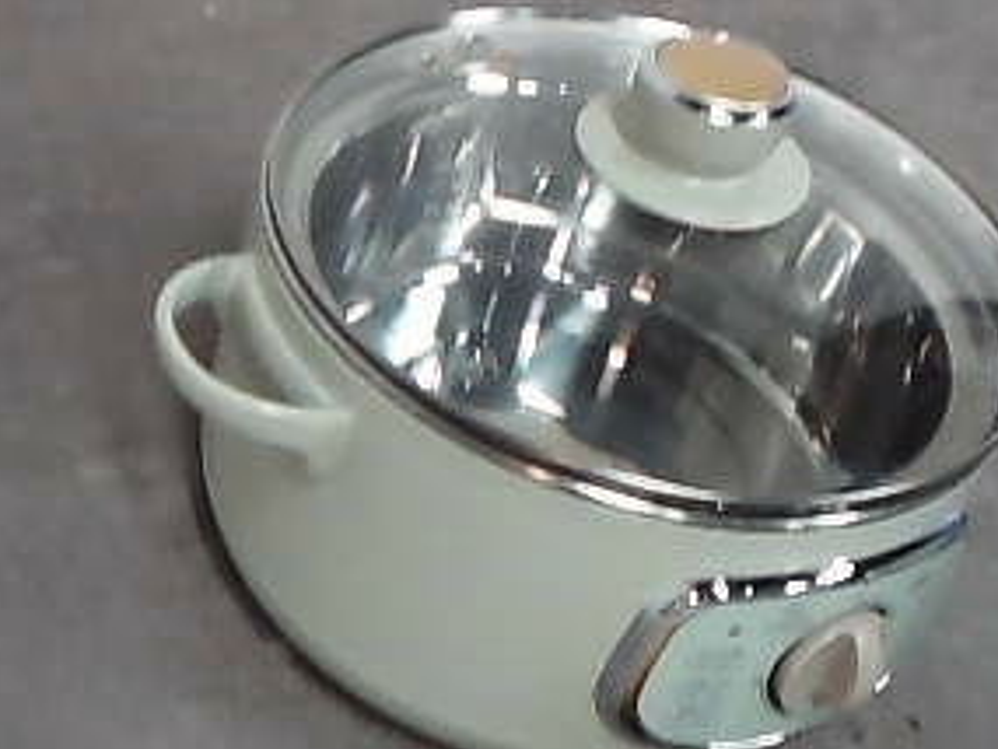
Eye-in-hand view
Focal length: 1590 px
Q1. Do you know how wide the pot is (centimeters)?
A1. 22.2

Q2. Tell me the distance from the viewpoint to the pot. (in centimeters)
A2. 42.5

